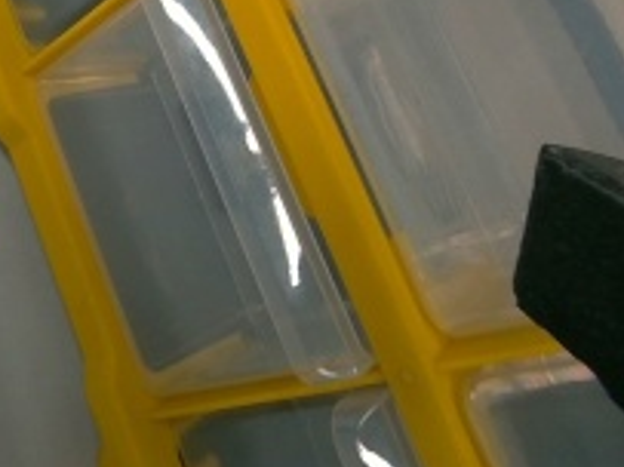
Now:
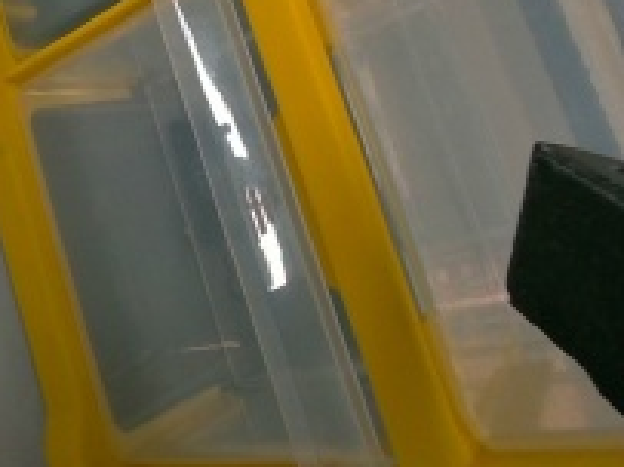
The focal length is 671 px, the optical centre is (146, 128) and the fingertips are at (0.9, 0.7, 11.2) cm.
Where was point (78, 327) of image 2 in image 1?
[107, 286]
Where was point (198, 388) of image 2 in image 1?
[220, 335]
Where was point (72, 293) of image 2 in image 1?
[99, 258]
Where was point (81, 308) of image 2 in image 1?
[108, 271]
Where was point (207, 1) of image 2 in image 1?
out of view
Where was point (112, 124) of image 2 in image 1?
[122, 106]
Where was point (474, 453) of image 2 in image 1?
[441, 342]
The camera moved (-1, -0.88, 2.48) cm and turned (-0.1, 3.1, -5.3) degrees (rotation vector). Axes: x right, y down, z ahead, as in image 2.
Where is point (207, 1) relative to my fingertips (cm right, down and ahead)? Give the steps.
In image 1: out of view, so can't triangulate
Depth by eye ~ 14.8 cm
Right of the camera = (x - centre x) * depth / focal length = (207 - 146) * 14.8 / 671 = 1.3 cm
Down from the camera = (y - centre y) * depth / focal length = (1 - 128) * 14.8 / 671 = -2.8 cm
Offset = (right, down, depth) - fingertips = (1.3, -2.8, 14.8) - (0.9, 0.7, 11.2) = (0.4, -3.5, 3.6) cm
Between the fingers? no
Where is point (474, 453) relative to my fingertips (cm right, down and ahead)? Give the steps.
In image 1: (441, 342)
Lens distortion: small
Corrected for the turn = (441, 342) rotated by (0.1, -3.1, 5.3) degrees = (378, 360)
Parallax in x = 378 - 474 = -96 px
Pixels from centre = 378 - 146 = 232 px
Depth = (focal length * move right - pixels from centre * move ahead) / parallax = (671 * (-1) - 232 * 2.48) / (-96) = (-671 - 575.36) / (-96) = -1246.36 / (-96) = 13.0 cm
Right of the camera = (x - centre x) * depth / focal length = (474 - 146) * 13.0 / 671 = 6.4 cm
Down from the camera = (y - centre y) * depth / focal length = (453 - 128) * 13.0 / 671 = 6.3 cm
Offset = (right, down, depth) - fingertips = (6.4, 6.3, 13.0) - (0.9, 0.7, 11.2) = (5.5, 5.6, 1.8) cm
Between the fingers? no
